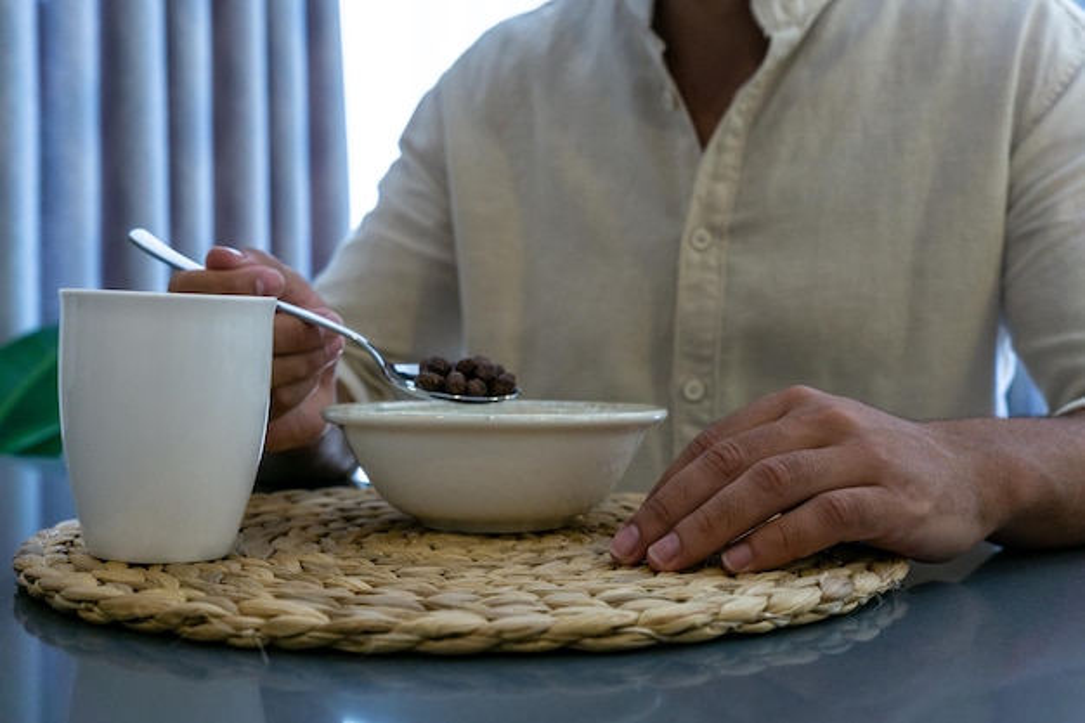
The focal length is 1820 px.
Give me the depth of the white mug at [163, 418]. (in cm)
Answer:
About 68.5 cm.
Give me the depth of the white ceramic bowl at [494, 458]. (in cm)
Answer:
About 76.4 cm.
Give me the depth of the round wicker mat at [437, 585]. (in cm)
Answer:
About 67.5 cm.
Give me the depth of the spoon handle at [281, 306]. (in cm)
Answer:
About 82.7 cm.
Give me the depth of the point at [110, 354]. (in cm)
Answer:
About 68.1 cm.
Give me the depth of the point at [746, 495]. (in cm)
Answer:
About 71.8 cm.
